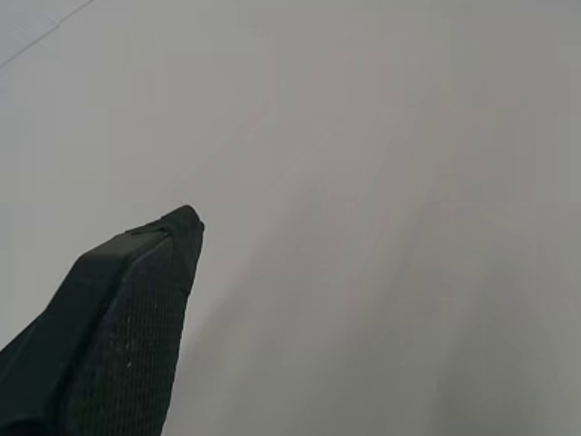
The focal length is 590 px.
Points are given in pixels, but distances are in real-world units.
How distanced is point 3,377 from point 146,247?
0.083 ft

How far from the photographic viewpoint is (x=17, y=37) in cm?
29.0

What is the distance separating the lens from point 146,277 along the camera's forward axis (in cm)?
8.1

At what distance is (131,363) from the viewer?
75 millimetres

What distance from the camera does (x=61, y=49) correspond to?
279 millimetres

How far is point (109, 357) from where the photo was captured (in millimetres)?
69

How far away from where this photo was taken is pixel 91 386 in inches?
2.58

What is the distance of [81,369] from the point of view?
0.064m

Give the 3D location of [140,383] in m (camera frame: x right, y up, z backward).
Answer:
(-0.019, -0.021, -0.078)

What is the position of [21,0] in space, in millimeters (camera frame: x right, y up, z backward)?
(-139, 113, -309)

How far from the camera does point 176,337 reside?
0.310 feet

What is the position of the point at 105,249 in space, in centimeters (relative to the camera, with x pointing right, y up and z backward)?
(-2.5, -0.4, -8.3)

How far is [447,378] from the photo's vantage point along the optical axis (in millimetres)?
148
